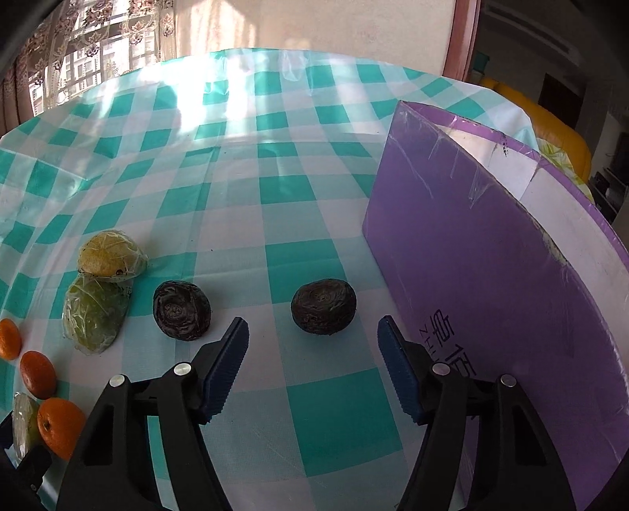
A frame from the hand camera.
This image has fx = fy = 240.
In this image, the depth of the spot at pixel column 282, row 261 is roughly 7.3 inches.
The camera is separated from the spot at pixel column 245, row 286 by 6.6 inches.
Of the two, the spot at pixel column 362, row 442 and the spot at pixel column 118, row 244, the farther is the spot at pixel column 118, row 244.
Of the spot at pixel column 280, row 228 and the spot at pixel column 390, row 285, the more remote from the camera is the spot at pixel column 280, row 228.
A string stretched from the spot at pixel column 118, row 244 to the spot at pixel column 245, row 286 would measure 4.0 inches.
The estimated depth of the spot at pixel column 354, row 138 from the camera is 14.8 inches.
